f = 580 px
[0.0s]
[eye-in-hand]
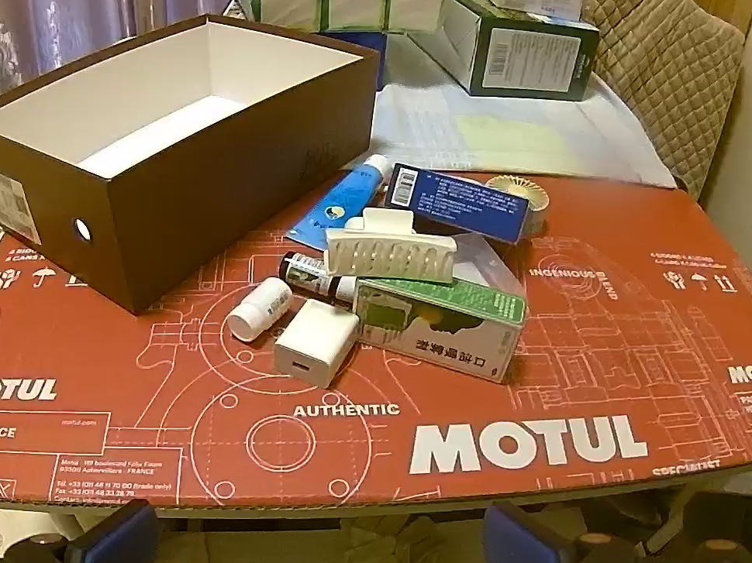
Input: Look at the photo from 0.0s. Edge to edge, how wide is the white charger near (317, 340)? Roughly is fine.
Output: Probably around 5 cm.
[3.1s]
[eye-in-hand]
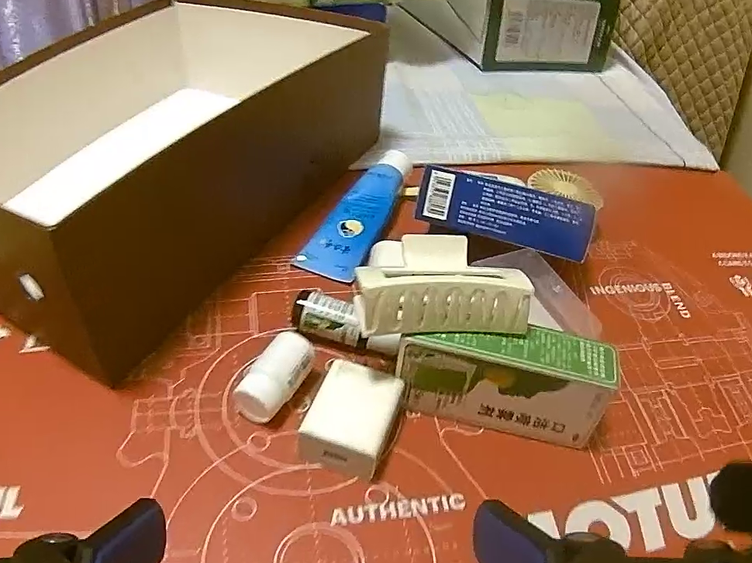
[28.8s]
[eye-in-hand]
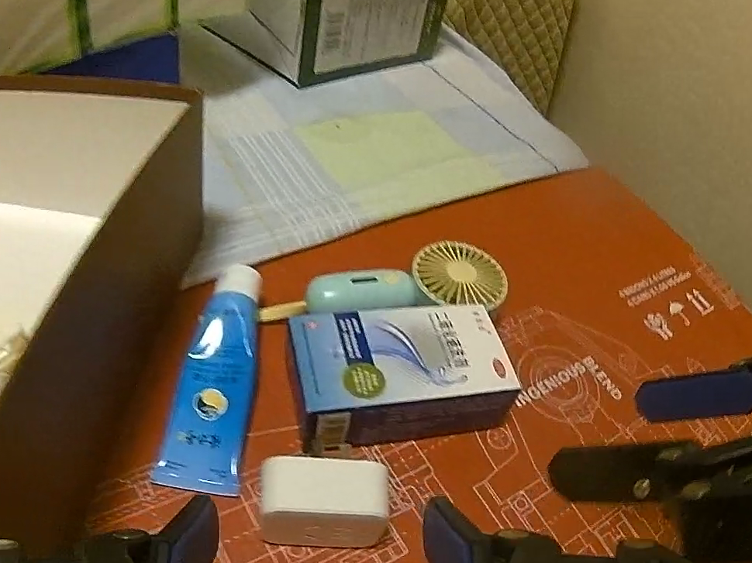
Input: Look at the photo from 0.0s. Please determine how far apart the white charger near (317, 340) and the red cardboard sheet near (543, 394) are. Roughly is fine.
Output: Roughly 16 cm.
